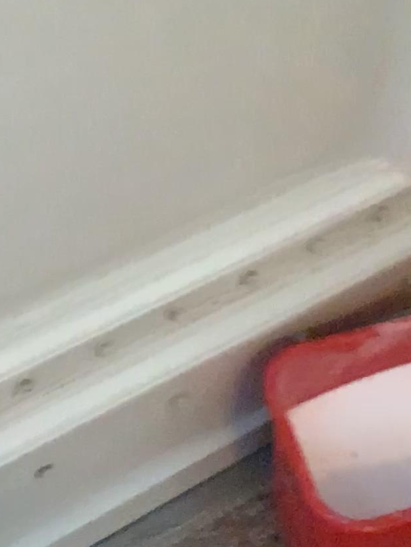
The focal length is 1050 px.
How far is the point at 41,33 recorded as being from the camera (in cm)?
73

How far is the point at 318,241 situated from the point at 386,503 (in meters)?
0.29

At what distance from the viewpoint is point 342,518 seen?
3.65ft

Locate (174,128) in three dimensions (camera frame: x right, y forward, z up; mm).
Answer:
(-26, 887, 124)

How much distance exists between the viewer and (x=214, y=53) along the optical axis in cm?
84

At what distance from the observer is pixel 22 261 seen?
907mm

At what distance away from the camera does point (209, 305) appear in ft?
3.66

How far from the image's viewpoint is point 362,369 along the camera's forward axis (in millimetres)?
1247

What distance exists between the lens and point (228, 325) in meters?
1.13

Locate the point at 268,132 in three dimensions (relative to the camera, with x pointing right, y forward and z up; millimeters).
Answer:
(59, 967, 131)

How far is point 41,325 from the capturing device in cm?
97

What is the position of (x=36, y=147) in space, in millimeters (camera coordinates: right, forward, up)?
(-131, 811, 98)

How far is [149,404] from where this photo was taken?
1.18 meters
